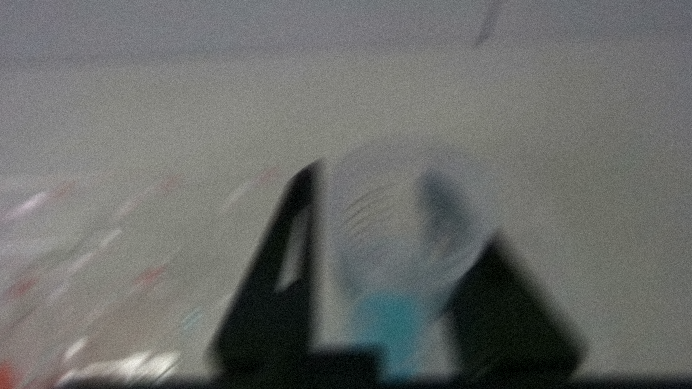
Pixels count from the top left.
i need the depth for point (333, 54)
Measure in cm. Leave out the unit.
28.2
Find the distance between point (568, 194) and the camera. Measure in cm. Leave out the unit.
21.2
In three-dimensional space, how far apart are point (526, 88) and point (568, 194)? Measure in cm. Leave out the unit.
9.5
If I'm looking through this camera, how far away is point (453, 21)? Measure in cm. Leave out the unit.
27.6
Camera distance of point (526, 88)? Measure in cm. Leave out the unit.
26.4
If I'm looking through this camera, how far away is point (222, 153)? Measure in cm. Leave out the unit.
22.5
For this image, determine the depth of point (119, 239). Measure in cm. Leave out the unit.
19.0
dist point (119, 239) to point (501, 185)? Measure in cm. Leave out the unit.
22.5
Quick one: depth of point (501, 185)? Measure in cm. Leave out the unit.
21.5
